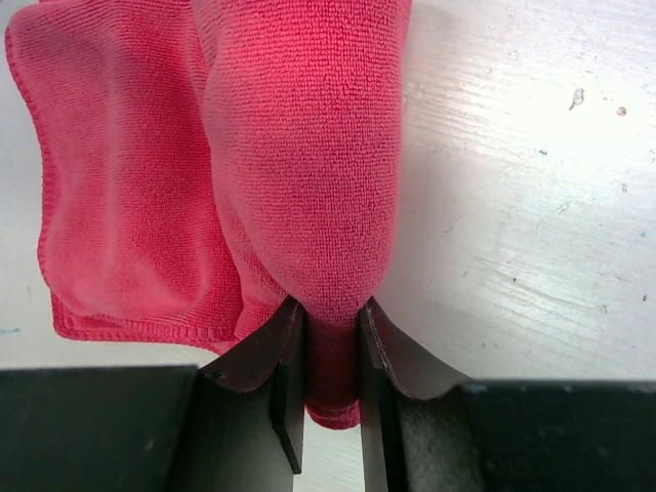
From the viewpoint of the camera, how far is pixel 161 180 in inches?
6.33

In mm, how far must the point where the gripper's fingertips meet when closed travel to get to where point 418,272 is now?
40

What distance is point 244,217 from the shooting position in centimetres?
12.5

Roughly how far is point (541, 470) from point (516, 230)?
0.138m

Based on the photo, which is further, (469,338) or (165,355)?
(165,355)

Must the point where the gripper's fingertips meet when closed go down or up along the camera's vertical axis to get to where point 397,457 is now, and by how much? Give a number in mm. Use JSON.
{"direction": "down", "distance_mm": 17}

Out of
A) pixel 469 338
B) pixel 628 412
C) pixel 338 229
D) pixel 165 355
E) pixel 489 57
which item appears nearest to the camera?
pixel 628 412

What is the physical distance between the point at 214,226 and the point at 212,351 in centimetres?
5.6

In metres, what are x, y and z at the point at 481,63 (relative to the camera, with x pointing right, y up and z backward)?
(0.052, 0.068, -0.143)

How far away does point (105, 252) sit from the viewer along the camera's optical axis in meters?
0.171

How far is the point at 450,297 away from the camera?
0.540 ft

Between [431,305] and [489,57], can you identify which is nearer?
[489,57]

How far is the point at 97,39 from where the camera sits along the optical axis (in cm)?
15.2

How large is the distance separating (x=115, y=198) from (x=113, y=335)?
64 millimetres

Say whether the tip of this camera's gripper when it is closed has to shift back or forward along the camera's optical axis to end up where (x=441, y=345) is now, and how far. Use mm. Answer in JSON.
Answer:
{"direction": "forward", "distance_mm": 21}

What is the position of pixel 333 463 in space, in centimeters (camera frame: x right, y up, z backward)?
(-0.1, -10.3, -19.6)

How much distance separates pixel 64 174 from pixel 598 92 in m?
0.214

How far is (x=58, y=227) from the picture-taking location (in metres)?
0.177

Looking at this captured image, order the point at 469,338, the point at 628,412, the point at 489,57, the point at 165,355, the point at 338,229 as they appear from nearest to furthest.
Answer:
the point at 628,412 → the point at 338,229 → the point at 489,57 → the point at 469,338 → the point at 165,355

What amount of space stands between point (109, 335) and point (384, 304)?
0.126m

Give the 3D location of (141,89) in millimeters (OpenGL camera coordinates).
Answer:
(-75, 63, -154)

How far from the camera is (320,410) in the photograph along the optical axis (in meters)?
0.133

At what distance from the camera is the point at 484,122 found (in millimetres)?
147

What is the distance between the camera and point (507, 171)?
14.9 cm

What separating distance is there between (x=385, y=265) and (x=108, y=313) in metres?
0.130

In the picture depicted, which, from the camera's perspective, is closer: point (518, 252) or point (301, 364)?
point (301, 364)

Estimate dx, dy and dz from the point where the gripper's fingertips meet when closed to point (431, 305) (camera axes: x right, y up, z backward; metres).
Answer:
(0.041, -0.004, -0.018)
